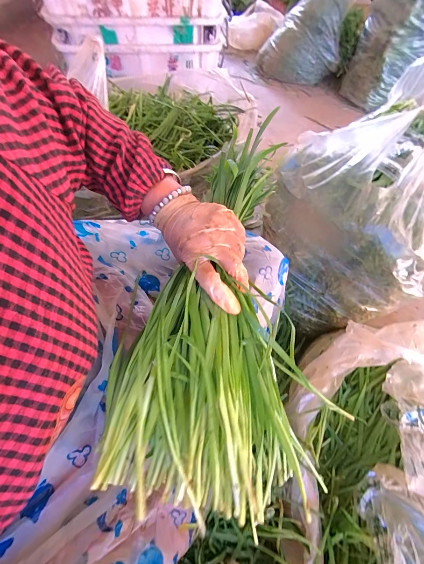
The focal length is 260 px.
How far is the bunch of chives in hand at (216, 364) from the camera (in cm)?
29.8
